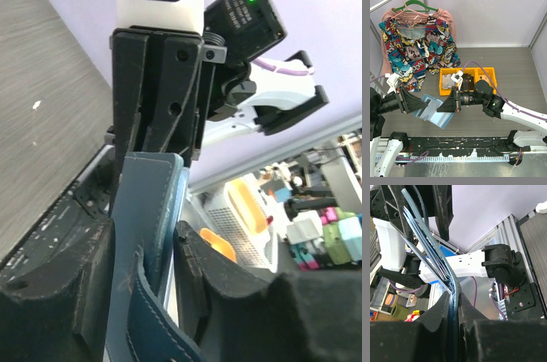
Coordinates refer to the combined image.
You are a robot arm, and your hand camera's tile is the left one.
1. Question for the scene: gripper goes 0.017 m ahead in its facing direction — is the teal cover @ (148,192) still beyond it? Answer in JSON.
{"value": false}
